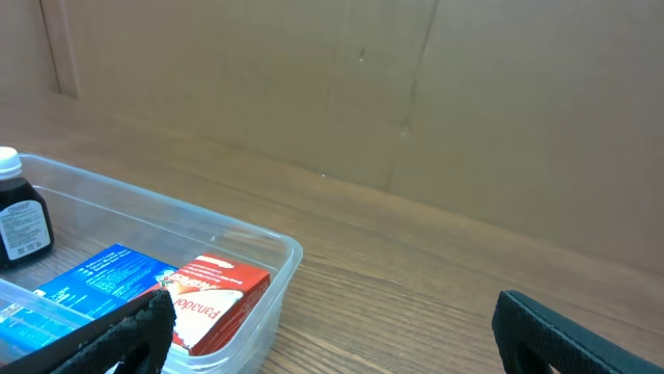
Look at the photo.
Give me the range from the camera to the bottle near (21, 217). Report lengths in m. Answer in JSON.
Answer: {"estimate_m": 0.315}
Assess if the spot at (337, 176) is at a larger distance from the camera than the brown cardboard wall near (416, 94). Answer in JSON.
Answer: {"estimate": true}
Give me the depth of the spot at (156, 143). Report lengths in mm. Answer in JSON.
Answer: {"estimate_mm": 677}
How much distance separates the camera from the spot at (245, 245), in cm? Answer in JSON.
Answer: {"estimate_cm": 29.4}
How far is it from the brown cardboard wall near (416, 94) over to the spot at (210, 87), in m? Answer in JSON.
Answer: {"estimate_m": 0.424}
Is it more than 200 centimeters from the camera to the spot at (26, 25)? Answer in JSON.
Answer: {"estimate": false}
